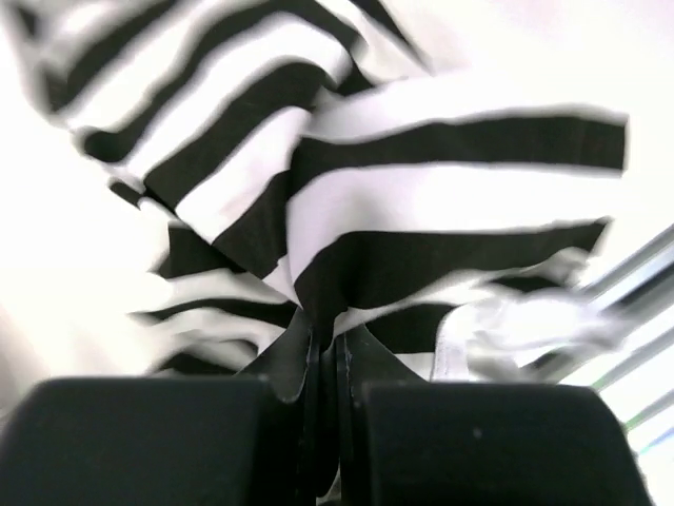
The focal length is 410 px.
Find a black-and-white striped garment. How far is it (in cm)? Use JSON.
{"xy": [356, 185], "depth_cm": 18.2}
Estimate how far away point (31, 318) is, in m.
0.237
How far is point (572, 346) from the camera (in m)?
0.226
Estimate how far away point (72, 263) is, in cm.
23.3
